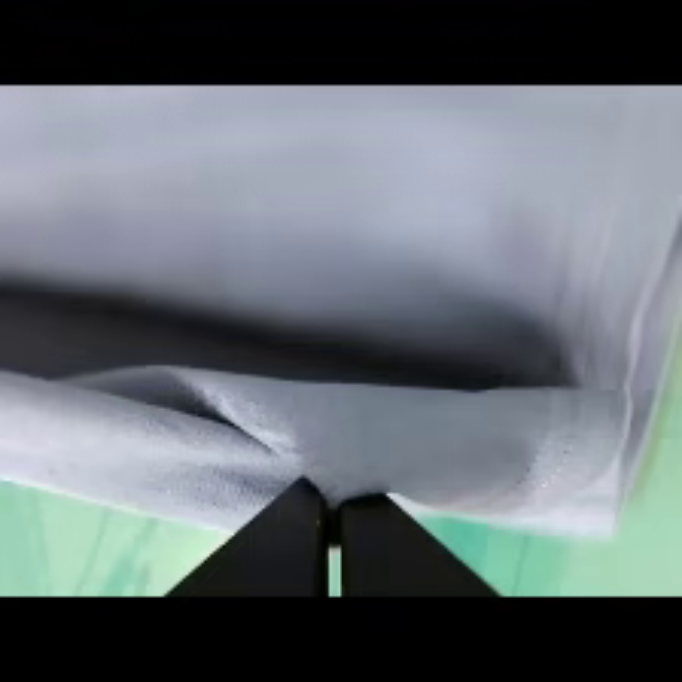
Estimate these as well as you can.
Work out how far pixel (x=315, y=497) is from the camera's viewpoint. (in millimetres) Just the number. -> 143
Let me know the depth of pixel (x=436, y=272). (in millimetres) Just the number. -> 208
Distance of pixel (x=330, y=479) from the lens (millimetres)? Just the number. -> 151
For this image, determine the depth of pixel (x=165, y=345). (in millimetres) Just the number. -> 218
